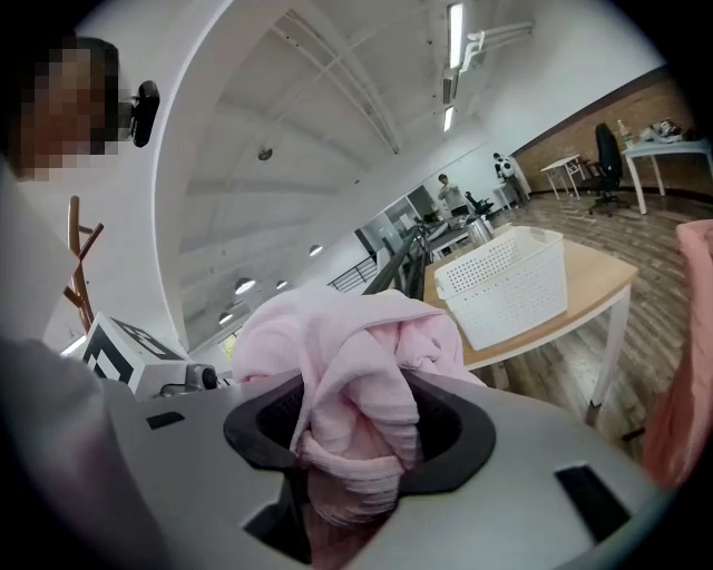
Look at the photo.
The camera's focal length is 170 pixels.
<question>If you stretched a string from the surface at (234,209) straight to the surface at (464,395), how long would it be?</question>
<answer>Close to 3.710 m.</answer>
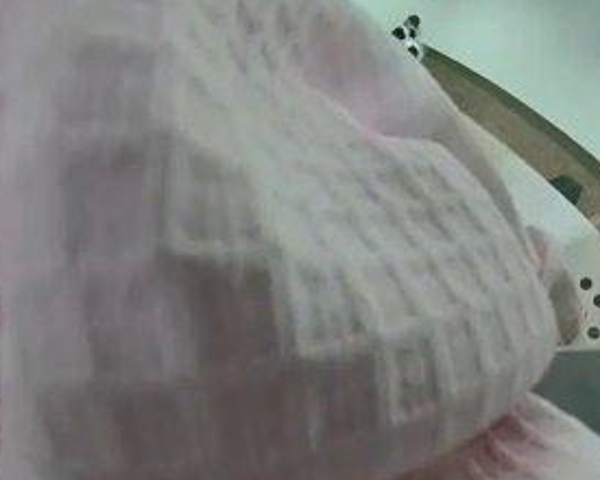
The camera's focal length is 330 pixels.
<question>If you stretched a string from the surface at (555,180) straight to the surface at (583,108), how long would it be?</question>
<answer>Close to 0.903 m.</answer>
